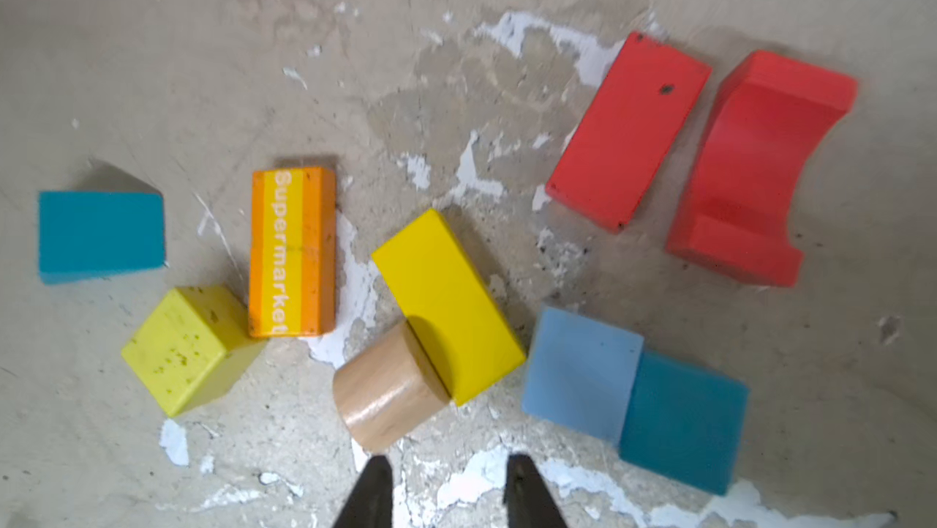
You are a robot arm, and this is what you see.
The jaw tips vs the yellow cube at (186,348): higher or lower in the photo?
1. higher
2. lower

2.

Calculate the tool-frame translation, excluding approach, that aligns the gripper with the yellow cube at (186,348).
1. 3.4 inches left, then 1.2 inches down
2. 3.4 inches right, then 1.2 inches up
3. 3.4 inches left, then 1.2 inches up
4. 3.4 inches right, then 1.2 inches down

1.

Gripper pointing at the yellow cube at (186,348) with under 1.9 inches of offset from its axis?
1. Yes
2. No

2.

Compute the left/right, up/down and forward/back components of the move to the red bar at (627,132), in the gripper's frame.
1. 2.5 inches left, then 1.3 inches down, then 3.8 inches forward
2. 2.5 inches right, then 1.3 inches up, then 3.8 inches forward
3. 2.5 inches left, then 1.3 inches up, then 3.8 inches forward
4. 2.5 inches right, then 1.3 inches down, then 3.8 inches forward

2.

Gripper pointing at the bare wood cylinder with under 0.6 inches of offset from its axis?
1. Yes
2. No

2.

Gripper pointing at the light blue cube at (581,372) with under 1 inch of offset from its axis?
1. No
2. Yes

1.

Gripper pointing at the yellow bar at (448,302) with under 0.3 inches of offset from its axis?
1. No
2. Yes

1.

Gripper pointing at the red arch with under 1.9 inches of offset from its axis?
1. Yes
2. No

2.

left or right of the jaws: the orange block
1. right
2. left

2.

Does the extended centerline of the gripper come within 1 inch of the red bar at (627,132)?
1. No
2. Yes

1.

